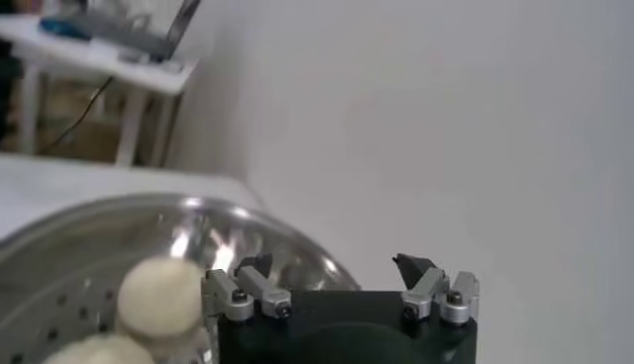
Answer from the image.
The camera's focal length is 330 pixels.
In the real scene, point (56, 265) and point (322, 164) are separated by 47.1 centimetres, point to point.
Point (556, 57) lies at a distance from point (545, 197) of about 15.4 centimetres.
Looking at point (322, 164) and point (545, 197), the camera sits closer to point (545, 197).
From the lens, point (56, 265) is about 28.6 centimetres away.
Measured from the camera, point (556, 57) is 35.3 centimetres away.
